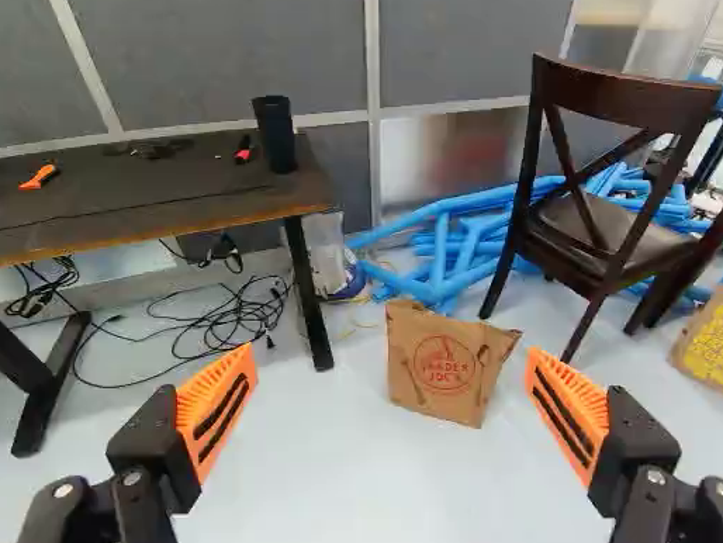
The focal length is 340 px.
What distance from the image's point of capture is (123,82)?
106.9 centimetres

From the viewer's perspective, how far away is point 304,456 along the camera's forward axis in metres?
0.944

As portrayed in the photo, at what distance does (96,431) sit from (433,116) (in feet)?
5.158

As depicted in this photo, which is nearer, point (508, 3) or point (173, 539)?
point (173, 539)

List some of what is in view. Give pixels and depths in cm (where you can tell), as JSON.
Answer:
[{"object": "black cup", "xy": [276, 135], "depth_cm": 83.9}, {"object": "brown paper bag", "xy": [442, 374], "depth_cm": 96.7}, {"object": "dark chair", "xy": [604, 215]}, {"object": "long dark table", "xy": [113, 203], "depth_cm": 80.1}]

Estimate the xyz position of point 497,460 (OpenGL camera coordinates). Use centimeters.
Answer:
(38.1, -53.0, -89.6)

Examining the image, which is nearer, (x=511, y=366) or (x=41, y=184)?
(x=41, y=184)

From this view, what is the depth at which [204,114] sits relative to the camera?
1.172 meters

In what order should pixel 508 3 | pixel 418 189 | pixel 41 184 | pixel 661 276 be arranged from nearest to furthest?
1. pixel 41 184
2. pixel 661 276
3. pixel 508 3
4. pixel 418 189

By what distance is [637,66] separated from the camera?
1.492m

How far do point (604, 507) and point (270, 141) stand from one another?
892 mm

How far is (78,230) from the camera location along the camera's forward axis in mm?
717

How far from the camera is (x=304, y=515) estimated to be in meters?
0.830

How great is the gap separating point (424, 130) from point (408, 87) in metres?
0.179

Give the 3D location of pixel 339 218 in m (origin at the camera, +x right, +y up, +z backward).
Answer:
(-0.077, 0.195, -1.274)

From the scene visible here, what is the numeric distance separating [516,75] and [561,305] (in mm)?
968

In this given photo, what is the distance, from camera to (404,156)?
1445 mm

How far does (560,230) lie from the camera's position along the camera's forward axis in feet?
2.924
